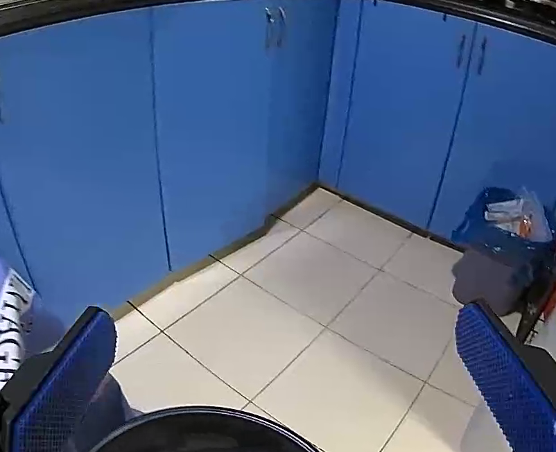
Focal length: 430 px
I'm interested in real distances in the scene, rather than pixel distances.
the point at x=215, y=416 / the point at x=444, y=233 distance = 119.0 centimeters.
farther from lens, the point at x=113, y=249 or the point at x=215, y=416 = The point at x=113, y=249.
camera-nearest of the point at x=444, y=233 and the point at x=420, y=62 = The point at x=420, y=62.
